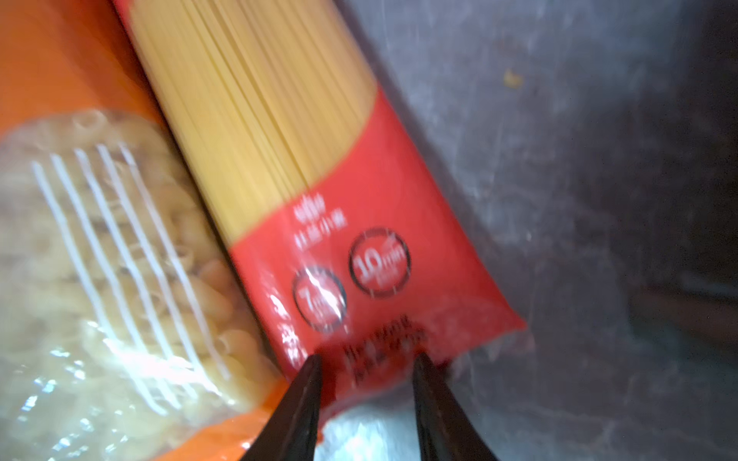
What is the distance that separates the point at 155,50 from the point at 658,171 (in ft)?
0.669

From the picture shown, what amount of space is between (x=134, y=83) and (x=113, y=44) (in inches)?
0.66

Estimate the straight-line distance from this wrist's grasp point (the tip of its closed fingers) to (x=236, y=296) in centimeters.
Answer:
5.3

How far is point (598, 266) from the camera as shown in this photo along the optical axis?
0.104 m

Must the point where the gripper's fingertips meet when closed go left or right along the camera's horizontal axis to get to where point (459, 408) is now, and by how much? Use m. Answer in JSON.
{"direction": "right", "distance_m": 0.026}

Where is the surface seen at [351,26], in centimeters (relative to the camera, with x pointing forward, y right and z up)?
(12.2, -0.6, 8.7)

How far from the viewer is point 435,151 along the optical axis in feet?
0.374

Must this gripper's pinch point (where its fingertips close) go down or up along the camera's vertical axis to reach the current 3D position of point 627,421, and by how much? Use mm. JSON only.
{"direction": "down", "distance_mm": 21}

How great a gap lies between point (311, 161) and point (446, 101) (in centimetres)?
6.6

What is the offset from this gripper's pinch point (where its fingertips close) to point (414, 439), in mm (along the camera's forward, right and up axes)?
(12, 22, -32)

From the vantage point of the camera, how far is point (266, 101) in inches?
3.84

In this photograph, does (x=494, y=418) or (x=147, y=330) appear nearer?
(x=147, y=330)

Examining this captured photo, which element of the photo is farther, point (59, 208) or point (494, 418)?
point (494, 418)

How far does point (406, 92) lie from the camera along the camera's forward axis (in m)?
0.117

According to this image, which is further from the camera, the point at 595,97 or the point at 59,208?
the point at 595,97

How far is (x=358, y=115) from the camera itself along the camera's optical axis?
3.94 inches

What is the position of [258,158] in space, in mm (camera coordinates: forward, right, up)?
(94, -39, 23)

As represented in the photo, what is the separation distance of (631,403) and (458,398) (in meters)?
0.065

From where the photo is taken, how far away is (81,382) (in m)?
0.082

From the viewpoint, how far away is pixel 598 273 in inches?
4.10

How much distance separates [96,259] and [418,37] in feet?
0.482

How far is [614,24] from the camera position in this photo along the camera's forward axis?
11.1cm

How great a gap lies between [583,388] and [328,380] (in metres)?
0.100

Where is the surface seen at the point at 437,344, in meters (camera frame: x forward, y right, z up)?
(0.090, 0.025, -0.039)

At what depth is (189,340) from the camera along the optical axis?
3.28 inches
